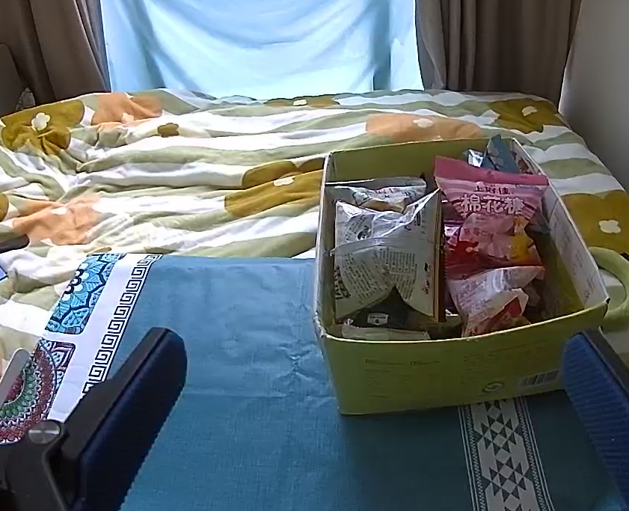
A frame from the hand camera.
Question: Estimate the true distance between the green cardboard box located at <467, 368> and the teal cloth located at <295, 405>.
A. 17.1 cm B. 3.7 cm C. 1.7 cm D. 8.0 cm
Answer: A

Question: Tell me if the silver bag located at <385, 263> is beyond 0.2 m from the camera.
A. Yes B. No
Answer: A

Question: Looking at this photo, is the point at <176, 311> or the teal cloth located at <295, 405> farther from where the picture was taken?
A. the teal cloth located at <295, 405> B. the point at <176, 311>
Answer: B

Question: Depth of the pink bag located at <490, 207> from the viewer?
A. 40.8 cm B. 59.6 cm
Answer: A

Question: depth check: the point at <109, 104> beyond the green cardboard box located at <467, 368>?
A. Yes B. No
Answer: A

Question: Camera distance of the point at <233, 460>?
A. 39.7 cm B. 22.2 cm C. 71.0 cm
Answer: A

